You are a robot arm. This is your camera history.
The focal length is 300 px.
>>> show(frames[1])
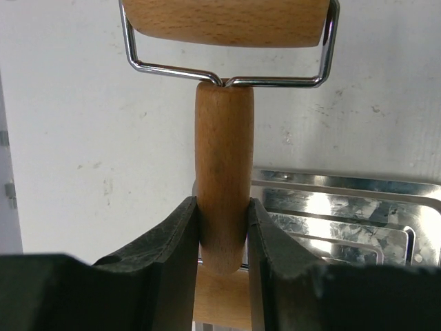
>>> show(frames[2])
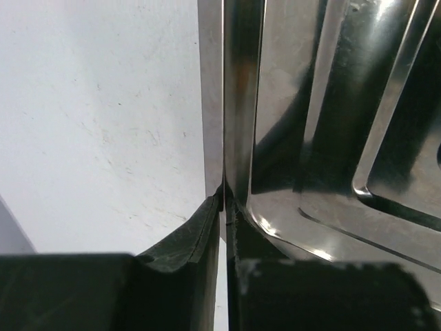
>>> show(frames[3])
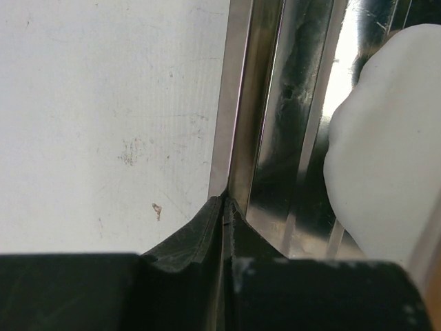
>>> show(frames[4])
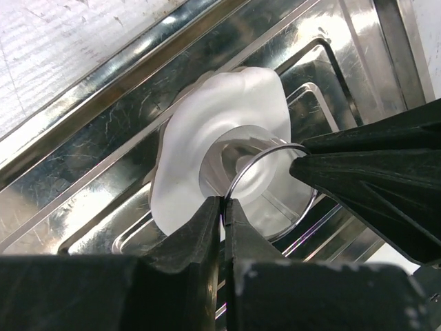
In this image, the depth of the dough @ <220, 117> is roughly 178 mm.
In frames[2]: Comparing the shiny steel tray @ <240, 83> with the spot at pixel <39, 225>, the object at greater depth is the spot at pixel <39, 225>.
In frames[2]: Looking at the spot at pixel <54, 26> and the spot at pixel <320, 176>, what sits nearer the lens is the spot at pixel <320, 176>.
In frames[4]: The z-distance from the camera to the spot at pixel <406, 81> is 234 mm.
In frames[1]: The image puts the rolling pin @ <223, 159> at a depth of 111 mm.
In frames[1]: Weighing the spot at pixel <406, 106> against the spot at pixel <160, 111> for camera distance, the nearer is the spot at pixel <406, 106>.
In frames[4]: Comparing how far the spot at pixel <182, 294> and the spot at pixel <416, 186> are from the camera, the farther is the spot at pixel <416, 186>.
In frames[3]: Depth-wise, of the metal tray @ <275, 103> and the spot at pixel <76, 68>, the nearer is the metal tray @ <275, 103>.
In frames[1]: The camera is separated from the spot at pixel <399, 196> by 249 mm.
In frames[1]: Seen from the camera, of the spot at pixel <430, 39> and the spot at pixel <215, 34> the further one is the spot at pixel <430, 39>.
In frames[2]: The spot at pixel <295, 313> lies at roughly 29 mm from the camera.
